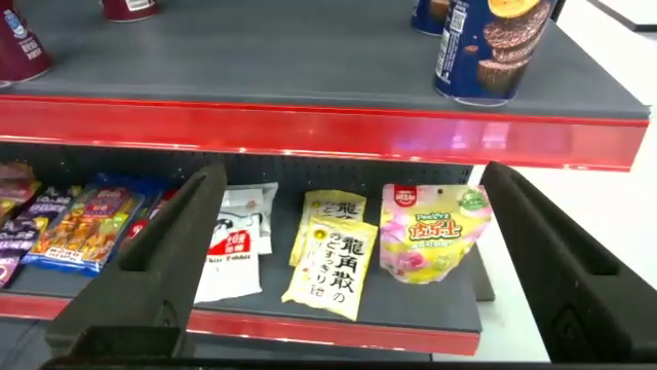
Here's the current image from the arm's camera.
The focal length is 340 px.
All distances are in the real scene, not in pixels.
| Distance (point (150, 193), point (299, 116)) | 615 mm. |
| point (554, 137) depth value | 257 mm. |
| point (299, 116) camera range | 265 mm. |
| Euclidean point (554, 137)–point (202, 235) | 264 mm. |
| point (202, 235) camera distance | 106 mm. |
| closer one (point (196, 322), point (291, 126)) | Point (291, 126). |
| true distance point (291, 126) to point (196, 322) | 480 mm. |
